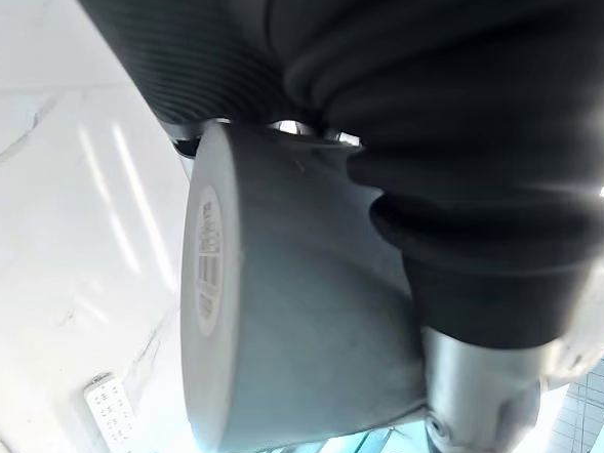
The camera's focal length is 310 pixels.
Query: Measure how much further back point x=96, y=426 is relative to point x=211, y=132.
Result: 61.1 cm
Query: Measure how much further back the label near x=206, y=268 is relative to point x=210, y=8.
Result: 2.6 cm
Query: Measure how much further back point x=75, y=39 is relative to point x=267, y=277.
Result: 45.4 cm
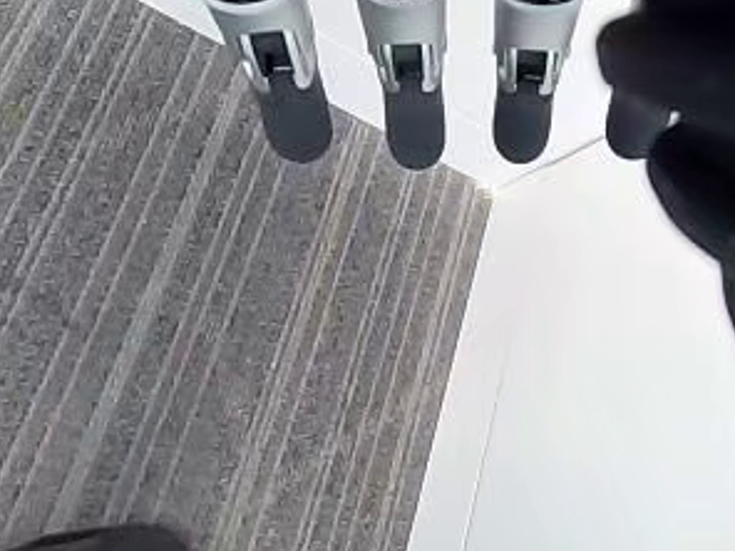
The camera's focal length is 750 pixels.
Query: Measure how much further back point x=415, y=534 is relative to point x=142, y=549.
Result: 11.1 cm
